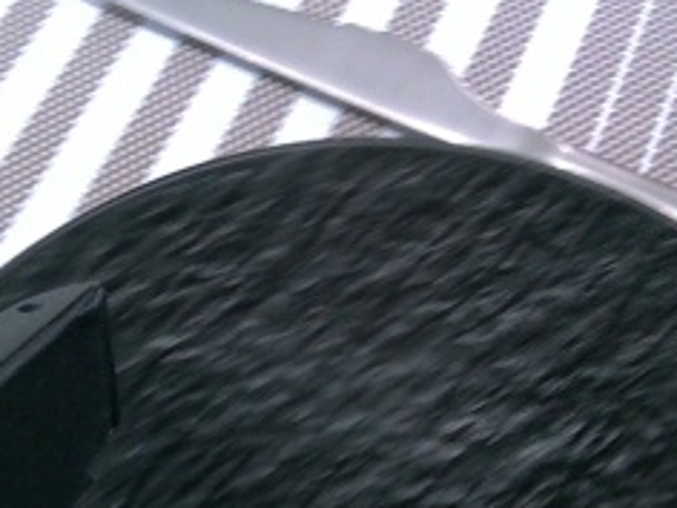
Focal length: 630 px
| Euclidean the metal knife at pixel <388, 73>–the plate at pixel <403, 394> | 7.8 centimeters |
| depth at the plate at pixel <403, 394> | 11.8 centimeters |
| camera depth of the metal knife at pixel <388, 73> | 15.1 centimeters |
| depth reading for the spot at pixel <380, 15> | 15.6 centimeters |
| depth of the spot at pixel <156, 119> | 15.1 centimeters |
